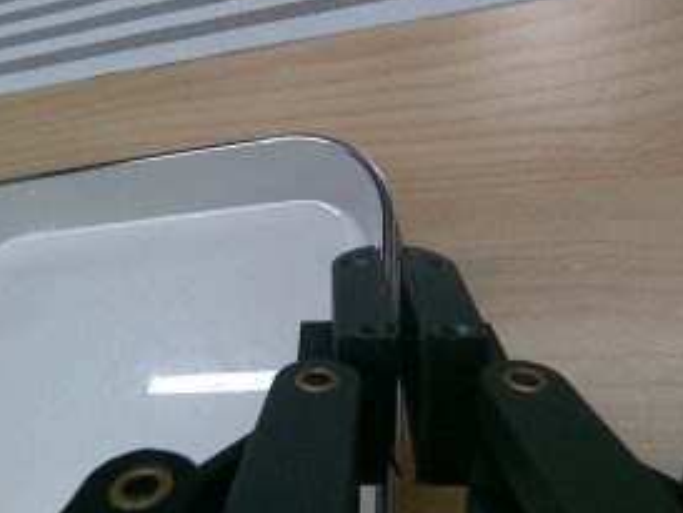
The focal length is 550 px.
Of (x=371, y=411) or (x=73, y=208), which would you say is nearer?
(x=371, y=411)

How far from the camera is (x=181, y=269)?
0.511 ft

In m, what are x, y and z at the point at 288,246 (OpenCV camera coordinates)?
(-0.014, -0.003, 0.147)

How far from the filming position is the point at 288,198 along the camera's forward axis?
159 millimetres

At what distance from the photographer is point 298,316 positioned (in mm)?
128

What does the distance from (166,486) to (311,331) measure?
0.036m

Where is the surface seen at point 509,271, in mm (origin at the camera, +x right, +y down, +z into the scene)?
(43, 4, 138)

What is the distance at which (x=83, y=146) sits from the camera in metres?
0.217

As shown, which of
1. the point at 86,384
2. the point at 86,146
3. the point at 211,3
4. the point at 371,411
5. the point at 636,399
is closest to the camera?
the point at 371,411

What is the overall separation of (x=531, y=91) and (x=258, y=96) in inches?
3.79

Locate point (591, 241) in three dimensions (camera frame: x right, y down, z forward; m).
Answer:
(0.063, -0.004, 0.136)

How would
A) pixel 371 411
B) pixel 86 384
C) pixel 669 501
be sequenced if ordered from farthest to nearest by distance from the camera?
pixel 86 384
pixel 371 411
pixel 669 501

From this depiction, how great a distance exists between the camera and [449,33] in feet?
0.630

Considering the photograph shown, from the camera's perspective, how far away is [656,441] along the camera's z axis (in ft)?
0.359

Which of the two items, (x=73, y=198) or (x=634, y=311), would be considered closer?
(x=634, y=311)

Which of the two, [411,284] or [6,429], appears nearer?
[411,284]

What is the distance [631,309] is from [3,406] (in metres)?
0.157

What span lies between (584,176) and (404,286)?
0.083 m

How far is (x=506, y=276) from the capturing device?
0.452ft

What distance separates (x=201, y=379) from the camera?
0.410 feet

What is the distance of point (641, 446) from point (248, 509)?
3.68 inches

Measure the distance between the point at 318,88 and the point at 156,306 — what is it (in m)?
0.097

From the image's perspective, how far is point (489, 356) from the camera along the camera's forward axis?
0.248ft
